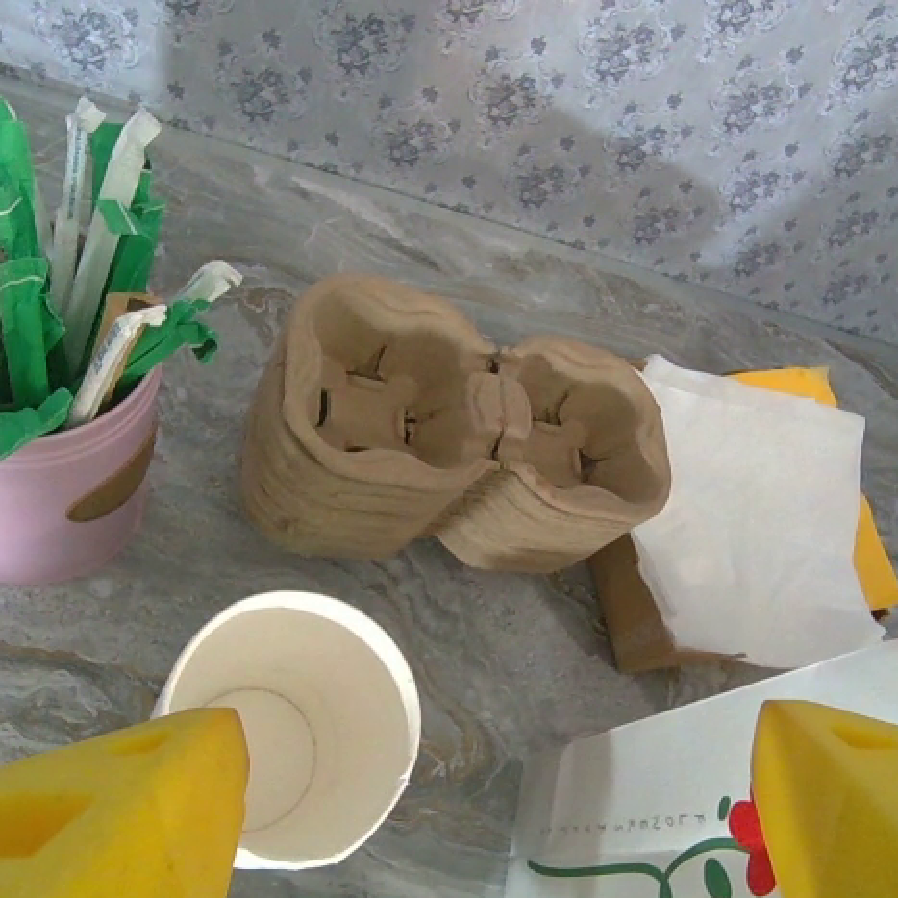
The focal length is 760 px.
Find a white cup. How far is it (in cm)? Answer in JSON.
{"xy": [320, 687], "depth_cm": 32.5}
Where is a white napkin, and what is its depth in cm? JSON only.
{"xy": [748, 572], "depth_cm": 52.3}
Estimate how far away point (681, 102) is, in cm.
57.3
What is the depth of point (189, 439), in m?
0.449
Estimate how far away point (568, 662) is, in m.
0.483
